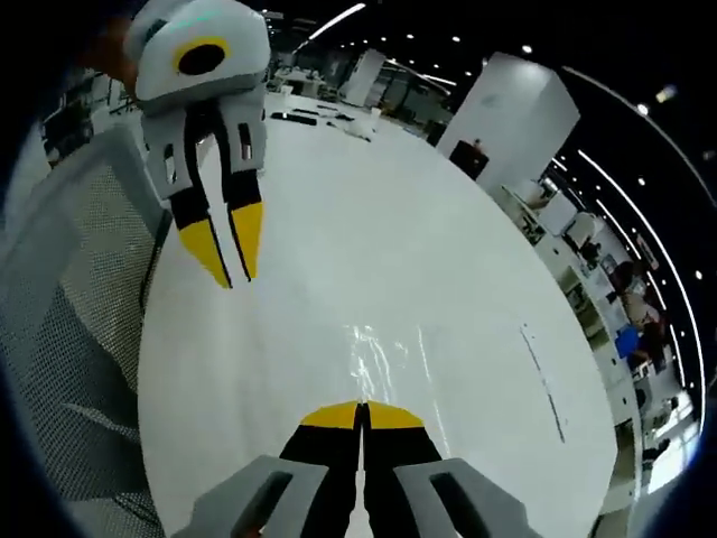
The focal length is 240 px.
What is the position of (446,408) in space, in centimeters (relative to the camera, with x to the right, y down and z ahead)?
(9.6, 13.4, 22.6)

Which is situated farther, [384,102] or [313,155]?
[384,102]

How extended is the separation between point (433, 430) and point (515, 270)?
0.54 metres

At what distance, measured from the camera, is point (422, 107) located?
4.06m

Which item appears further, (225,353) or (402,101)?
(402,101)

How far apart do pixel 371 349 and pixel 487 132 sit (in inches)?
112.26

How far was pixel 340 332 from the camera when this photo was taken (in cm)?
23.7

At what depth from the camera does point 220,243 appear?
0.794 feet

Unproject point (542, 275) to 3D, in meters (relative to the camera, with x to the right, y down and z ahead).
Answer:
(0.676, -0.046, 0.682)

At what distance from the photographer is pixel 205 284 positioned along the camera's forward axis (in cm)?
20.5

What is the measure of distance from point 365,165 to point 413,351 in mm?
494

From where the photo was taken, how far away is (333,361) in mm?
214

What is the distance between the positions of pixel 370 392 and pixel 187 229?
199mm

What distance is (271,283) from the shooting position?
240mm

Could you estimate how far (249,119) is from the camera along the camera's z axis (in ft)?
0.35

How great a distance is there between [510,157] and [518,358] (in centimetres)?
266.3

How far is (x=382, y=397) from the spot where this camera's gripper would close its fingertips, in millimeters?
96

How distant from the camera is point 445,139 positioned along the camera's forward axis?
2.42m

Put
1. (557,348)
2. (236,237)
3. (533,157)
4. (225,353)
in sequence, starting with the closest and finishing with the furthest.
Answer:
(236,237)
(225,353)
(557,348)
(533,157)

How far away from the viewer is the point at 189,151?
0.10m

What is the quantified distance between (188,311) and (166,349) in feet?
0.15

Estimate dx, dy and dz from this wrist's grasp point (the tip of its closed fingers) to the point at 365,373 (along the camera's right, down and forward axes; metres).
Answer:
(-0.005, 0.028, 0.091)

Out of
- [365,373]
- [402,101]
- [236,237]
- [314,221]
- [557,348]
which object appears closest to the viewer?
[236,237]

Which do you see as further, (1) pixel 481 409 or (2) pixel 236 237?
(1) pixel 481 409

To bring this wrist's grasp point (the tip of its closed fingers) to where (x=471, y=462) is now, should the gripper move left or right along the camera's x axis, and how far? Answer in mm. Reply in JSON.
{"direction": "right", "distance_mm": 114}

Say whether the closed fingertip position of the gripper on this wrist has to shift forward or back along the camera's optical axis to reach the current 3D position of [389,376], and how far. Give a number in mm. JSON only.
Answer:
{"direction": "forward", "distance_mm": 99}

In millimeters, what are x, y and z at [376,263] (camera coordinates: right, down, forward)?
(24, -32, 325)
